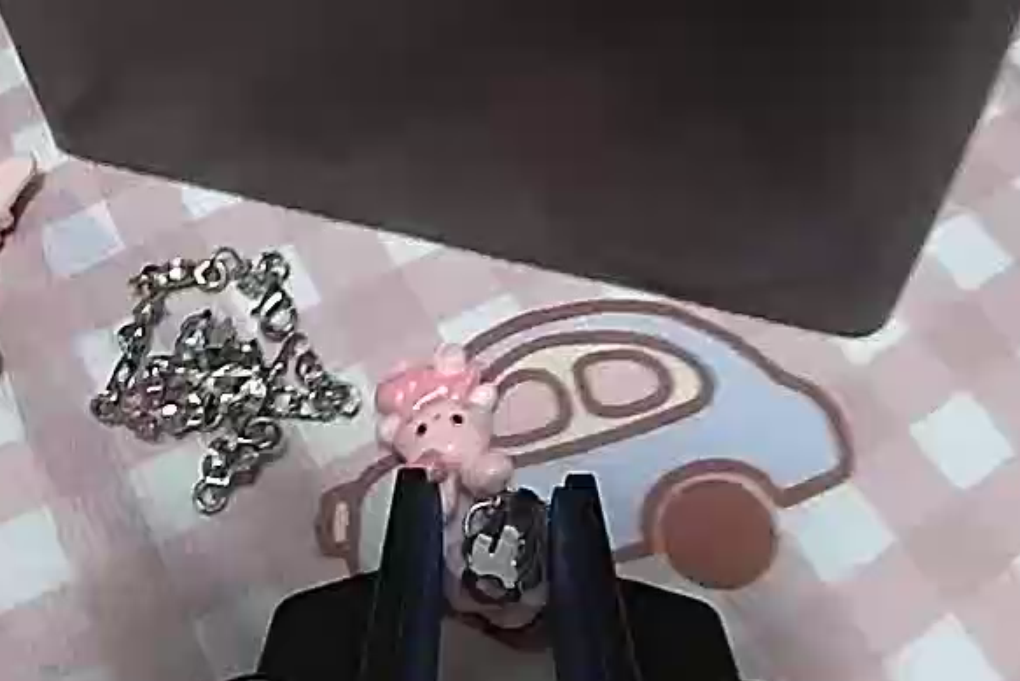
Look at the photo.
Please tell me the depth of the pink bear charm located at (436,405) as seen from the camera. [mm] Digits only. 142
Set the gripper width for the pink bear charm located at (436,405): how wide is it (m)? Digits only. 0.014
